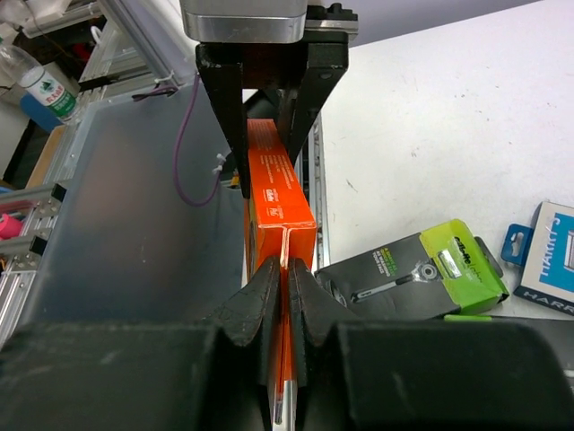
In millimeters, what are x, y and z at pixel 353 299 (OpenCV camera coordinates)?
(78, 96, 400)

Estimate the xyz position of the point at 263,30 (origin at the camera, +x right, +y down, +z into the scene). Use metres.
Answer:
(-0.008, -0.063, 0.120)

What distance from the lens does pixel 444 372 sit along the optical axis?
30mm

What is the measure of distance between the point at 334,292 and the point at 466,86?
41.2 centimetres

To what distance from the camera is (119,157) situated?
28.96 inches

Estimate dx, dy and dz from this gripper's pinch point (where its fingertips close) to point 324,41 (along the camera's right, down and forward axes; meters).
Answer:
(0.021, -0.100, 0.017)

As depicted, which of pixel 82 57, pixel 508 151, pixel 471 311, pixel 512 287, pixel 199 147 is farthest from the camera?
pixel 82 57

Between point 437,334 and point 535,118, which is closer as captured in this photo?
point 437,334

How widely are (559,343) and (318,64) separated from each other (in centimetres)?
34.4

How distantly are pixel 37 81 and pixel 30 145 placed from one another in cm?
197.0

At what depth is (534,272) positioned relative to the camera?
0.376 meters

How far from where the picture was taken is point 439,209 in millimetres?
480

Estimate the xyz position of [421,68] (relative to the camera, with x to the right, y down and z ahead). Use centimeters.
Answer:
(23.9, -25.5, 61.4)

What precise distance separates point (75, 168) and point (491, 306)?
807 mm

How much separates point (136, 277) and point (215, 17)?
1.756 ft

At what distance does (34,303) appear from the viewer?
24.05 inches

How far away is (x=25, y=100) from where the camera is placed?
4.593 ft

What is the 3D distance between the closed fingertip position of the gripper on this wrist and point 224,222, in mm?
436

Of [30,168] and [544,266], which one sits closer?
[544,266]

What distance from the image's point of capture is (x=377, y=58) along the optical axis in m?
0.658

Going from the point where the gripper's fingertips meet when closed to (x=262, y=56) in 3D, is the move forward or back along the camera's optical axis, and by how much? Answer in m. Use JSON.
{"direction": "forward", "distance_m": 0.034}

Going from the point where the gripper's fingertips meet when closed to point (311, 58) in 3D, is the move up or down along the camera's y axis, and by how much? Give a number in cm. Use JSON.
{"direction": "up", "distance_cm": 9.3}

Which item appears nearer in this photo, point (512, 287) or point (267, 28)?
point (267, 28)

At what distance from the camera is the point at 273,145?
0.745 feet

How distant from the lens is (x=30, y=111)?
1.430 meters

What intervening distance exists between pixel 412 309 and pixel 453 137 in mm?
289

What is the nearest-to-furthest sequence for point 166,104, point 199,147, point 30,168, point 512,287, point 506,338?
point 506,338 → point 512,287 → point 199,147 → point 166,104 → point 30,168
